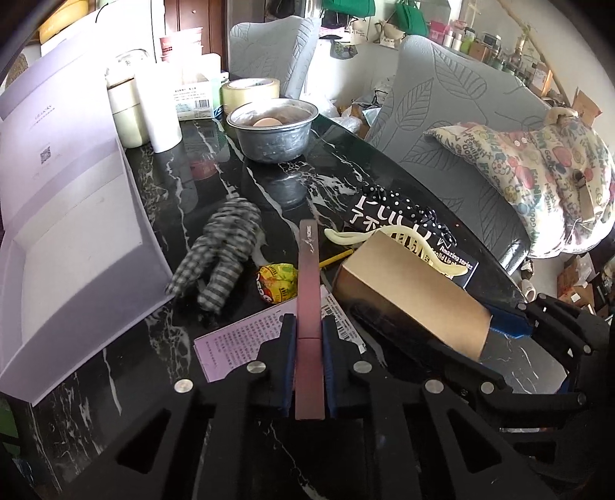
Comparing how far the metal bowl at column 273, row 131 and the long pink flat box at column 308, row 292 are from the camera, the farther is the metal bowl.
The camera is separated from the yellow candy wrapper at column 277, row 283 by 14.1 centimetres.
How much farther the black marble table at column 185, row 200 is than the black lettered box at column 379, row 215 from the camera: 3.1 centimetres.
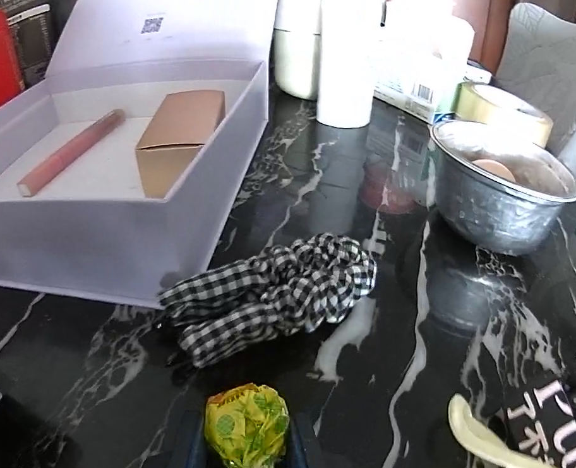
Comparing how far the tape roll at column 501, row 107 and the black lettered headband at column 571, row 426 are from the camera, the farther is the tape roll.
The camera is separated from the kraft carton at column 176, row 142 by 20.8 centimetres.
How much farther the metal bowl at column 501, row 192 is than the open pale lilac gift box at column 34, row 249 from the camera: 2.5 centimetres.
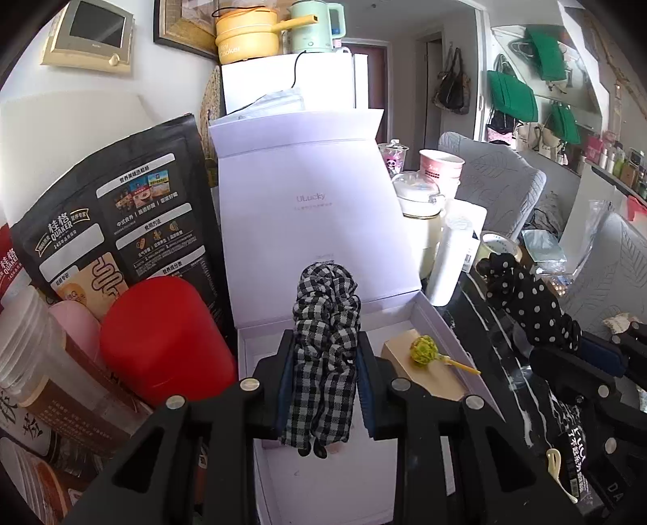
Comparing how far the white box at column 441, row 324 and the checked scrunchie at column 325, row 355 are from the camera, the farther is the white box.
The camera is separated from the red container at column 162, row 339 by 13.6 centimetres.
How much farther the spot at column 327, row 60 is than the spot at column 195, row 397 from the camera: 44.8 centimetres.
